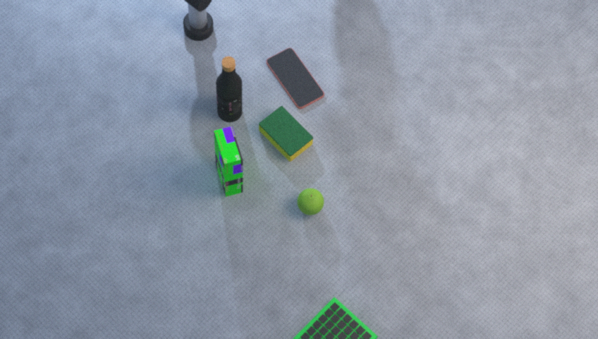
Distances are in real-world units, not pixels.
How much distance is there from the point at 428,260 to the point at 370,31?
0.615 m

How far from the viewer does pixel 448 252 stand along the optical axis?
2.528 meters

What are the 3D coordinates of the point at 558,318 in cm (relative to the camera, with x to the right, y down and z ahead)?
(57.8, 33.2, 247.2)

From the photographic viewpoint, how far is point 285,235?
8.292ft

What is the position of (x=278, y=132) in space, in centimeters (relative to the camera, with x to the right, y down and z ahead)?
(-4.9, -8.7, 259.8)

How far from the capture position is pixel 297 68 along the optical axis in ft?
8.870

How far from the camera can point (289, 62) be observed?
8.892ft

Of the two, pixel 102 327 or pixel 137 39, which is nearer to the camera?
pixel 102 327

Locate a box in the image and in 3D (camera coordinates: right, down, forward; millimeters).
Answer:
[228,161], at (-152, -18, 2402)

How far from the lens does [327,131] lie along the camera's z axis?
2.645 meters

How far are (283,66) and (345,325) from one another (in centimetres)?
66.8

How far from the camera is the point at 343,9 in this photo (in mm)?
2791

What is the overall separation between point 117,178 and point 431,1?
35.84 inches

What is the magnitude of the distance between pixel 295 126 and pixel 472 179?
1.421 feet

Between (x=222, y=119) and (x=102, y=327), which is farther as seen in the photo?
(x=222, y=119)

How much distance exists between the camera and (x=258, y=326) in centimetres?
243.4

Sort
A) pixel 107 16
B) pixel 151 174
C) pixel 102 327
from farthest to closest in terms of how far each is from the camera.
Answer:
1. pixel 107 16
2. pixel 151 174
3. pixel 102 327

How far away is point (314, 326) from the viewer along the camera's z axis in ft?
7.947

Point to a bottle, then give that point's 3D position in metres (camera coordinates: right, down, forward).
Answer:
[229,92], at (-0.157, -0.175, 2.513)
